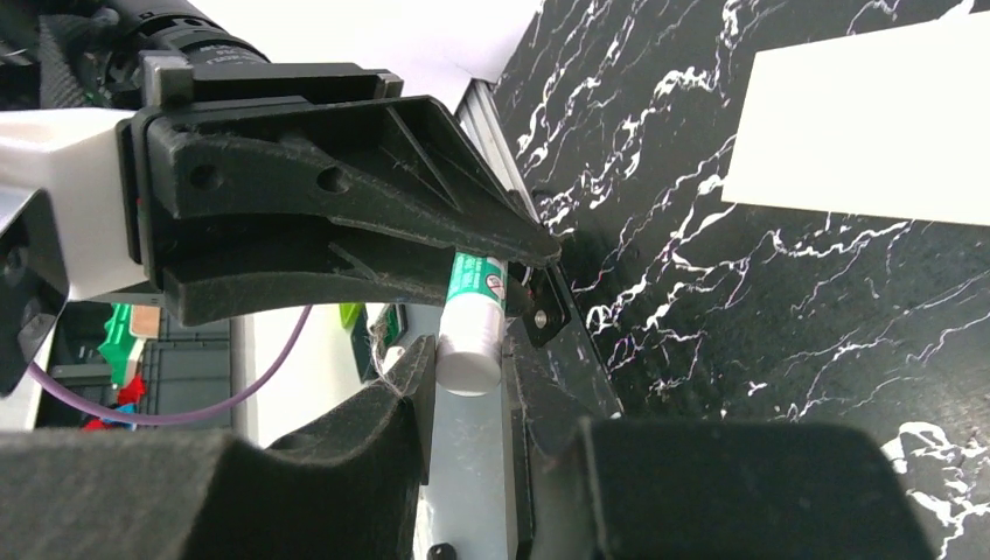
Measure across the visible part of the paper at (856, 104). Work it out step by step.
True size: about 11.2 cm
Edge pixels: (856, 36), (856, 212)
Apparent size = 212 - 36 = 176 px
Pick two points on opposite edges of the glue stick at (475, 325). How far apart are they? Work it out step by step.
True size: about 1.9 cm
Edge pixels: (440, 323), (505, 327)
Apparent size = sqrt((505 - 440)^2 + (327 - 323)^2) = 65 px
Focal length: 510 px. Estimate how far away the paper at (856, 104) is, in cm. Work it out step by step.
Depth = focal length * true size / apparent size = 510 * 11.2 / 176 = 32.5 cm
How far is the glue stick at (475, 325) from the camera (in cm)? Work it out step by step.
Depth = focal length * true size / apparent size = 510 * 1.9 / 65 = 14.9 cm
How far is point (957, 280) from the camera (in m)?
0.271
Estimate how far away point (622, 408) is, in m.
0.475
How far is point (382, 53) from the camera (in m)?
0.664
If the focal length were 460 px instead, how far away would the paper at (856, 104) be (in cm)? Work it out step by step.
Depth = focal length * true size / apparent size = 460 * 11.2 / 176 = 29.3 cm
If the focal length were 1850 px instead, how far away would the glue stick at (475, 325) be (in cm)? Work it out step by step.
Depth = focal length * true size / apparent size = 1850 * 1.9 / 65 = 54.1 cm
